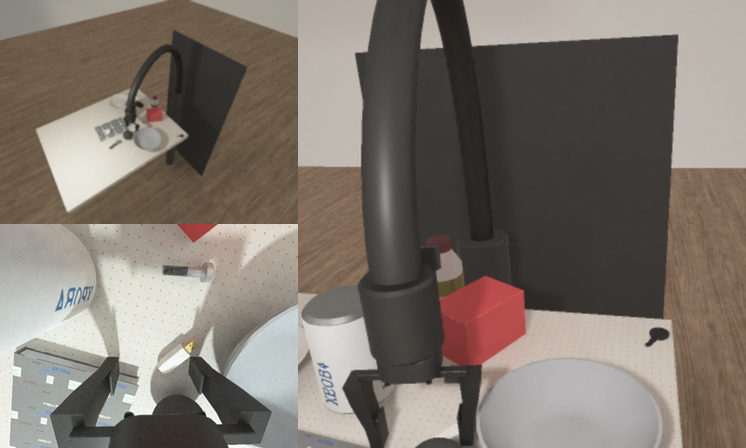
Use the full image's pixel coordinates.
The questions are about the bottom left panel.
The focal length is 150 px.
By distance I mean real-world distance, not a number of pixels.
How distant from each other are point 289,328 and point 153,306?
13.3 centimetres

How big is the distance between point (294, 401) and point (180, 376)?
133mm

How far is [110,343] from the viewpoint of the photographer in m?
0.147

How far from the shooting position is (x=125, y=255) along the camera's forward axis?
121mm

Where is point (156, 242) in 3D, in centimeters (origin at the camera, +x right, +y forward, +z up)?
(0.6, 11.9, 7.4)

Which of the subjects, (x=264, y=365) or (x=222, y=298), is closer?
(x=222, y=298)

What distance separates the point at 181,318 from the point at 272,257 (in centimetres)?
9.0

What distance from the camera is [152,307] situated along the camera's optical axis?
13.6 centimetres

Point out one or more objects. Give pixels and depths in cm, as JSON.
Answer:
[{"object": "plug", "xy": [176, 356], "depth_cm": 14.2}, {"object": "bolt", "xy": [191, 271], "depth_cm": 11.6}, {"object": "bowl", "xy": [271, 374], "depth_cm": 16.1}, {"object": "book", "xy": [49, 389], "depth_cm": 14.6}]

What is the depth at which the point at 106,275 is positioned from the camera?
4.94 inches

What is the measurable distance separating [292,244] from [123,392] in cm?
19.7

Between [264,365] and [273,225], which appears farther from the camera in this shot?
[264,365]

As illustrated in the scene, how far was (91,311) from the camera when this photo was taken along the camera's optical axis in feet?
0.444

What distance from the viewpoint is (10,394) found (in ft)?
0.536

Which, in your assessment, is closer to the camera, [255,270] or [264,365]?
[255,270]

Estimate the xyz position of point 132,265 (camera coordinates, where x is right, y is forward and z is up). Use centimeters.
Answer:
(-1.4, 12.3, 5.9)

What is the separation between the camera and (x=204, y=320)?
14.2 cm

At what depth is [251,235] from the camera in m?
0.119
